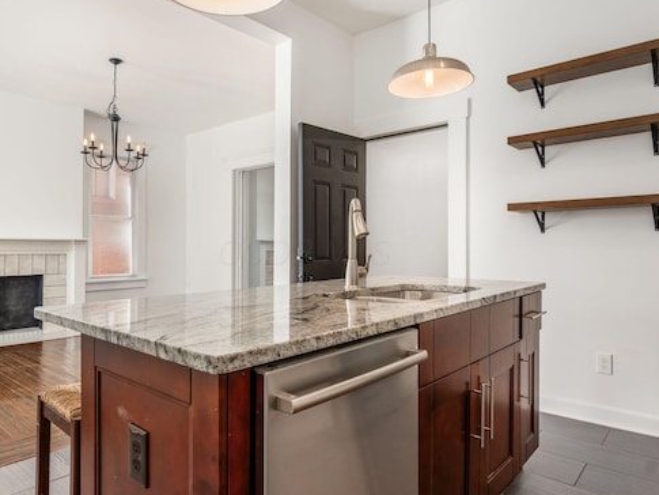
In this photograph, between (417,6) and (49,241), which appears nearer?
(417,6)

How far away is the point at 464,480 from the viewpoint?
1.65m

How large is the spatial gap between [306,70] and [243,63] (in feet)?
2.91

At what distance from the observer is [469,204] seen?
3.51 m

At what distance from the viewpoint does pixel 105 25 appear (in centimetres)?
347

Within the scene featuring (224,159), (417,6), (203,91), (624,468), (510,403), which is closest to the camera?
(510,403)

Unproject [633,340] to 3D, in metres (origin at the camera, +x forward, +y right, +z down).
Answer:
(2.90, 1.77, 0.55)

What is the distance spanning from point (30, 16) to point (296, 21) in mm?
1893

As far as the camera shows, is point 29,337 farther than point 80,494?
Yes

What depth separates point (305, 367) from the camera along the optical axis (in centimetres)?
98

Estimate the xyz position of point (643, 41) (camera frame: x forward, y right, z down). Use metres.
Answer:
(2.87, 1.79, -1.18)

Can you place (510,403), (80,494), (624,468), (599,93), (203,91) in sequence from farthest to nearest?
(203,91) > (599,93) > (624,468) > (510,403) > (80,494)

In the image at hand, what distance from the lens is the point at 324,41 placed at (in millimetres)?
3848

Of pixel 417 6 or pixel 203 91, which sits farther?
pixel 203 91

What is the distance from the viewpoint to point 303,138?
11.4ft

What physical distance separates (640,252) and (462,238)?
3.49 feet

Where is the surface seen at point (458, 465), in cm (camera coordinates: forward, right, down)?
(161, 43, 73)

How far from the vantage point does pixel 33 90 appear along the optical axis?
4832 millimetres

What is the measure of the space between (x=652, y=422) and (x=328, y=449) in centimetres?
260

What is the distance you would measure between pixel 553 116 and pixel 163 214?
16.8ft

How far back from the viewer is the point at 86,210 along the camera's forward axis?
566 centimetres

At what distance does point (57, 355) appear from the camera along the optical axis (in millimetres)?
4447

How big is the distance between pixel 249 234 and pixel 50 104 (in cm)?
275
